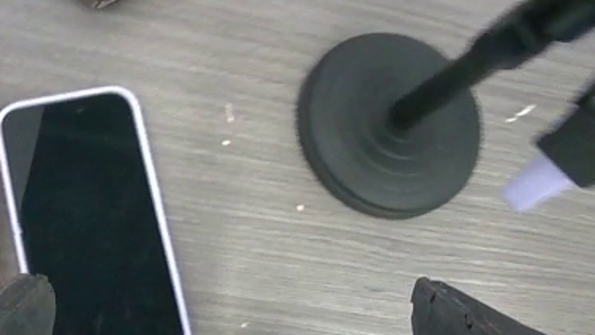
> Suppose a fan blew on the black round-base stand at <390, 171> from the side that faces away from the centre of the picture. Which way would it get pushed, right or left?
left
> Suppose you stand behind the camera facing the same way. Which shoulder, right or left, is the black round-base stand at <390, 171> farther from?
left
